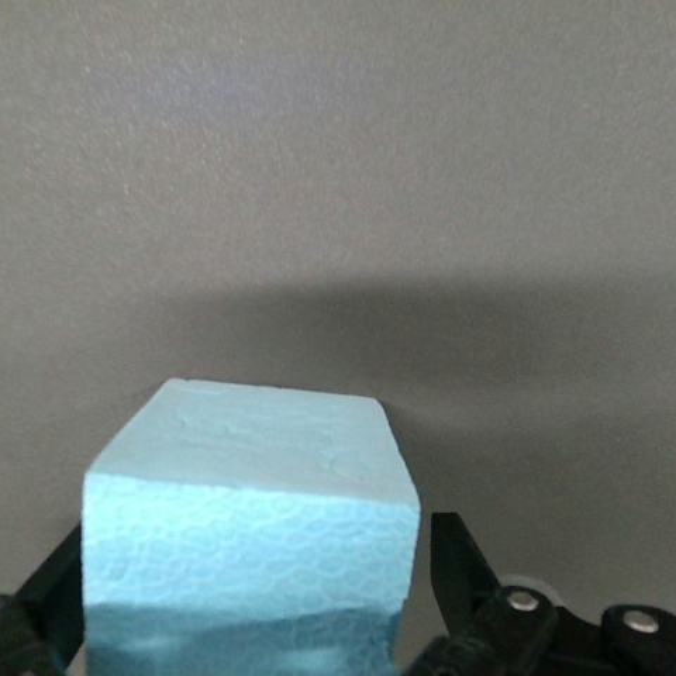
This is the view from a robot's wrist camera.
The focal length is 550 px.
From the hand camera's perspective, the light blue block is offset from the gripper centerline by four centimetres up.
